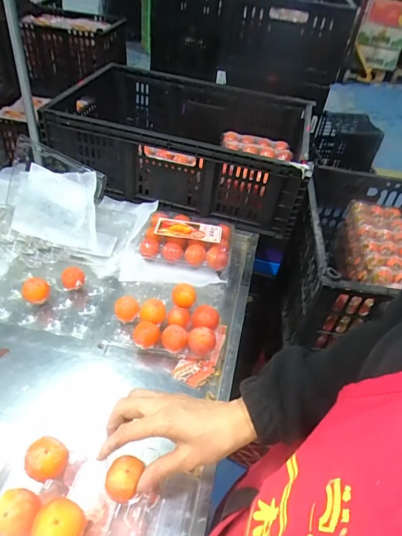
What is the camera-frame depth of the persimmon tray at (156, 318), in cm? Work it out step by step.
Edge pixels: (113, 307), (218, 326)
Actual span across the line of sight ≈ 18.9 cm
Span in pixels = √((218 − 113)² + (326 − 307)²) = 107 px
Focal length ≈ 380 px
Distance = focal length × actual span / span in pixels = 380 × 18.9 / 107 = 67.1 cm
